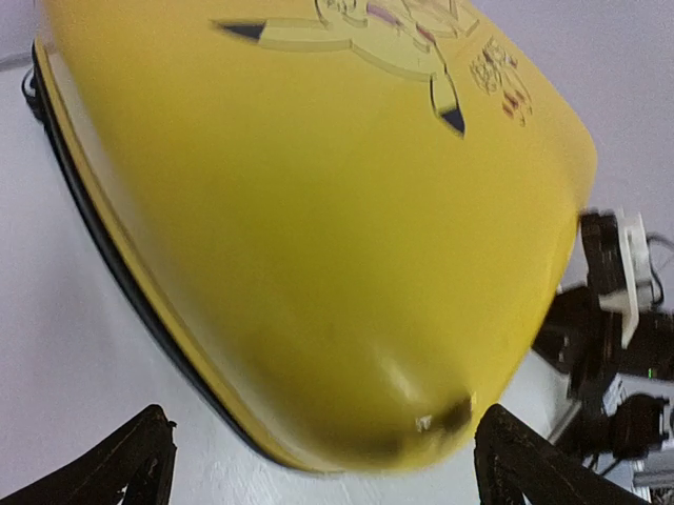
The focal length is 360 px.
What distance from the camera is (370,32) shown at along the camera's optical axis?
0.535 feet

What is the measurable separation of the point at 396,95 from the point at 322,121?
46mm

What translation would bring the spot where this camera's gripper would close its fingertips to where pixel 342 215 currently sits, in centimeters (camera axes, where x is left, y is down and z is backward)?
(-0.5, -6.2, -1.6)

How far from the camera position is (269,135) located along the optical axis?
11.0 cm

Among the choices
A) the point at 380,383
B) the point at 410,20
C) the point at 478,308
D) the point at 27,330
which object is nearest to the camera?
the point at 380,383

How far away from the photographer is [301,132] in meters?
0.116

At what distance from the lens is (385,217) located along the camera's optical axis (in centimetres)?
11.5

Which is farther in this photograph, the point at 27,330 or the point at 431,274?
the point at 27,330

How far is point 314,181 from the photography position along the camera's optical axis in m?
0.110

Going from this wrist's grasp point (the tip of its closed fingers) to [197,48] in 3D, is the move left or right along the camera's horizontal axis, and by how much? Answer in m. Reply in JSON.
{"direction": "left", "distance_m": 0.047}

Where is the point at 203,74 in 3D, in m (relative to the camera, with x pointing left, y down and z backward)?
(0.043, -0.060, -0.110)

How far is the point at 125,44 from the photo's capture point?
10.2 centimetres

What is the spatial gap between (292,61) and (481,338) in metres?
0.124

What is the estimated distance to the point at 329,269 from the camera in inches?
3.99

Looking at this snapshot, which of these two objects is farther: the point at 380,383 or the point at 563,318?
the point at 563,318

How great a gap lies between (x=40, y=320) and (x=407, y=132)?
0.308 m

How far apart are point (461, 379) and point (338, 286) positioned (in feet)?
0.161

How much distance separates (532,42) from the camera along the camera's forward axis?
1.632 ft

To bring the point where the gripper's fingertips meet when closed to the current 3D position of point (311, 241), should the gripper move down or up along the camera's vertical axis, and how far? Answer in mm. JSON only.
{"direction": "up", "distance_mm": 54}

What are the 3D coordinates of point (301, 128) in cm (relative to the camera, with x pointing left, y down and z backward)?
(0.9, -4.0, -11.6)

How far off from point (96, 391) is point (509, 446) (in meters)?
0.288

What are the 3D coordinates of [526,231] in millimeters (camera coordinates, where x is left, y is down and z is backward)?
(-89, -7, -145)

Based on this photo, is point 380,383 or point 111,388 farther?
point 111,388

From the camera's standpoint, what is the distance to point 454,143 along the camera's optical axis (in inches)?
5.86

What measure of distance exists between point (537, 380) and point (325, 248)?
482 millimetres

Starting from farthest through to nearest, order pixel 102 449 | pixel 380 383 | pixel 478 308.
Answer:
pixel 478 308 > pixel 380 383 > pixel 102 449

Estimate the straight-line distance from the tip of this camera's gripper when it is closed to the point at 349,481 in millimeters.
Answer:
251
